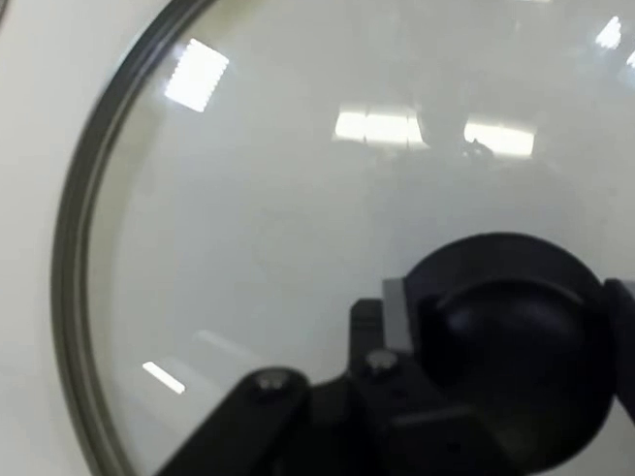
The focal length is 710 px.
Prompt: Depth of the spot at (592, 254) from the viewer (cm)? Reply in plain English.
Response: In camera coordinates, the spot at (592, 254) has a depth of 20.0 cm.

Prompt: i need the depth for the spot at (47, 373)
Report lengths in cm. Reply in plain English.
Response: Looking through the camera, the spot at (47, 373) is about 23.0 cm away.

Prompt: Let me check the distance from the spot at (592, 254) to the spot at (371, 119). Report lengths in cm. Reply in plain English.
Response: The spot at (592, 254) and the spot at (371, 119) are 7.5 cm apart.

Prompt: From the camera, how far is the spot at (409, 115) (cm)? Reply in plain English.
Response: From the lens, the spot at (409, 115) is about 20.1 cm away.

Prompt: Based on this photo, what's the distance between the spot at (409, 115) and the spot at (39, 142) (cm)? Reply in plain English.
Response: The distance from the spot at (409, 115) to the spot at (39, 142) is 11.0 cm.

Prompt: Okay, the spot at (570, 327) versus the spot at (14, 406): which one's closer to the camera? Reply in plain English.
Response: Between the spot at (570, 327) and the spot at (14, 406), the one that comes first in depth is the spot at (570, 327).

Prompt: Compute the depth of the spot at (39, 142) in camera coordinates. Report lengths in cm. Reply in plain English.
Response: The picture puts the spot at (39, 142) at a depth of 22.0 cm.

